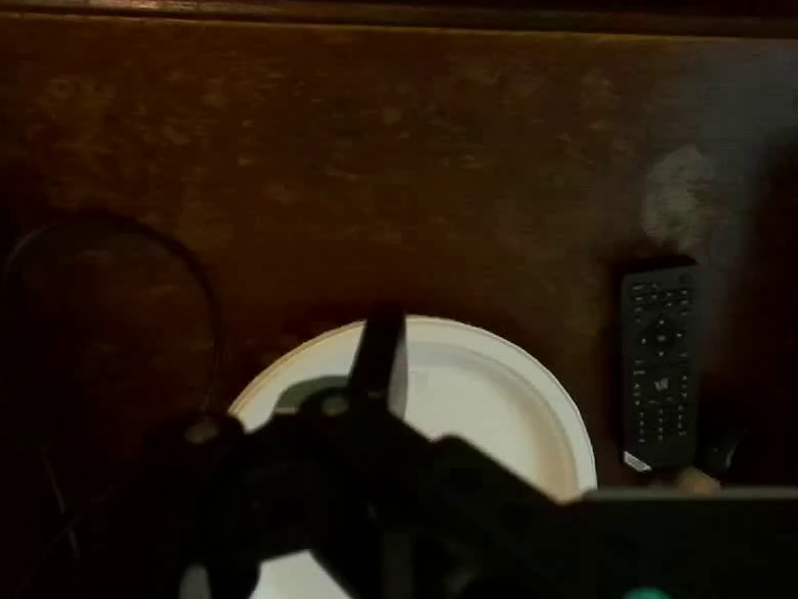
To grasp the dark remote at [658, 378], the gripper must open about 4.7 centimetres.
